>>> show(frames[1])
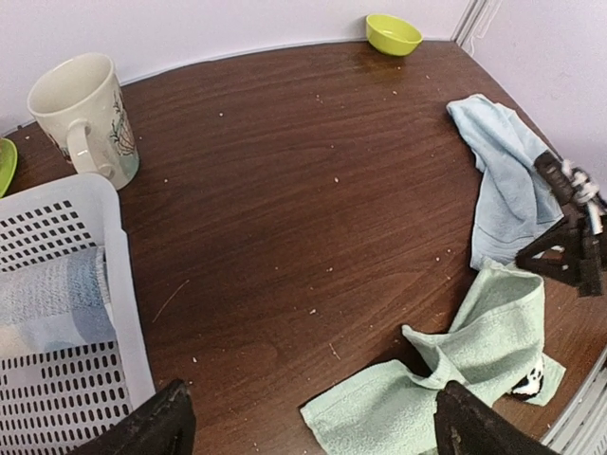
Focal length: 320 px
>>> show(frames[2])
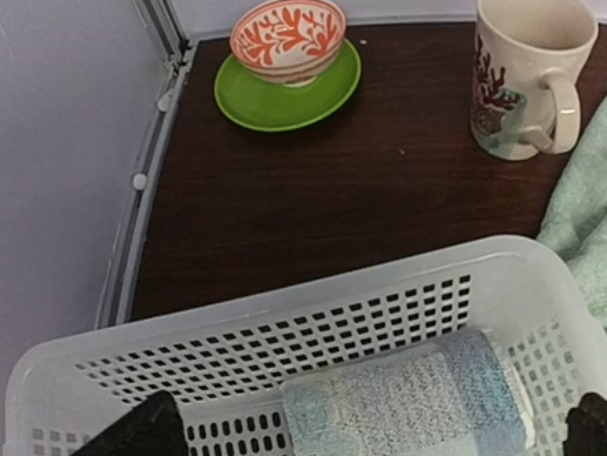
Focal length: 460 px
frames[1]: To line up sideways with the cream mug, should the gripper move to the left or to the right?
left
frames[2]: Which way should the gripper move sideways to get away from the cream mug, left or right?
left
